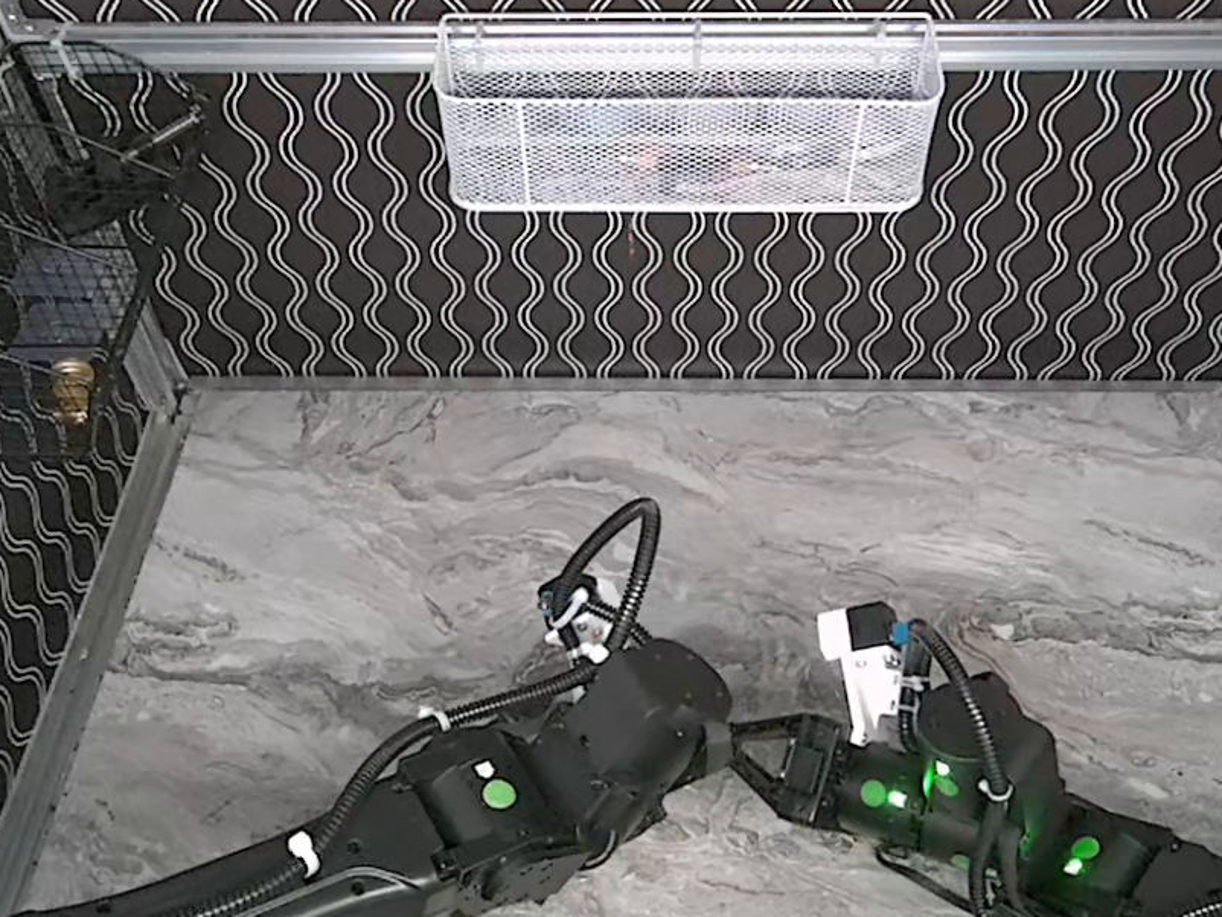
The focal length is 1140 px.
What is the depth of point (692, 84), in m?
0.600
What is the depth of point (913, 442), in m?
1.181
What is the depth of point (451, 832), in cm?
52.9
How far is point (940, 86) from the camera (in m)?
0.867
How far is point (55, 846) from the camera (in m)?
0.909
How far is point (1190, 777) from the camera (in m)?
0.947
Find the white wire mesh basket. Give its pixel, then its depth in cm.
(783, 125), 96.2 cm
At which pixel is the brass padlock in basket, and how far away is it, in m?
(72, 377), 0.821 m
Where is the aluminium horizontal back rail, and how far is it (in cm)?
(31, 46), 92.7 cm
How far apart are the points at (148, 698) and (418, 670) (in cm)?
23.3
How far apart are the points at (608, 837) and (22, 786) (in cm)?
66.8
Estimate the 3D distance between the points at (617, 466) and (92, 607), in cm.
53.1
